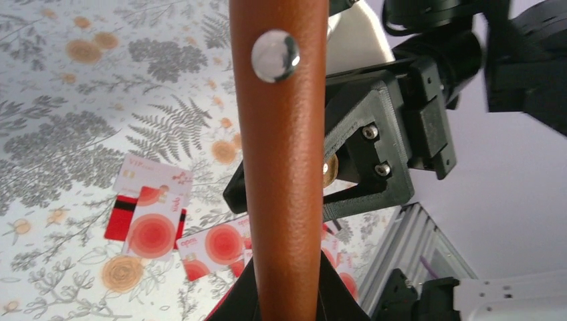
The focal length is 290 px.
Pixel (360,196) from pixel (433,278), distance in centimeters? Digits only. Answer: 59.2
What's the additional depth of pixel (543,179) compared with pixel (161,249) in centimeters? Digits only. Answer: 19.3
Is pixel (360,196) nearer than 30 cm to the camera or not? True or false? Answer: true
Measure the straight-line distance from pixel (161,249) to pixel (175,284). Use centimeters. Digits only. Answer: 4.4
